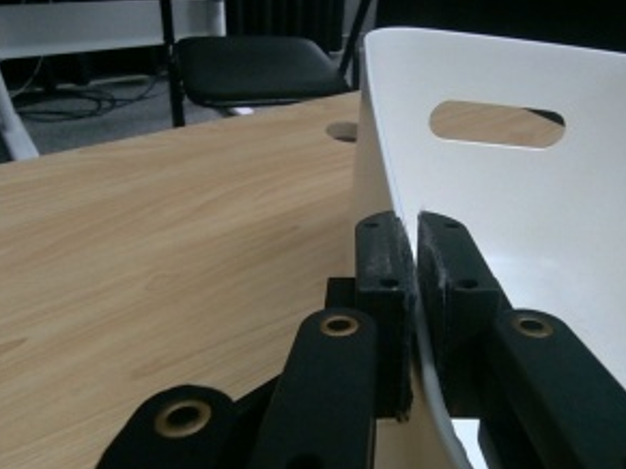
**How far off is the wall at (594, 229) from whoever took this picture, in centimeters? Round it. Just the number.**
28

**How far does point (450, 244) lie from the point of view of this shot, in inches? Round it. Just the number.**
4

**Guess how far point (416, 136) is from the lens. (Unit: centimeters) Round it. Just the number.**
27

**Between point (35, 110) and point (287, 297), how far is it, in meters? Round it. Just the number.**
1.88

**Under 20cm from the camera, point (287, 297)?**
no

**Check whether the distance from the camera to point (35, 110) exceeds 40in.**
yes

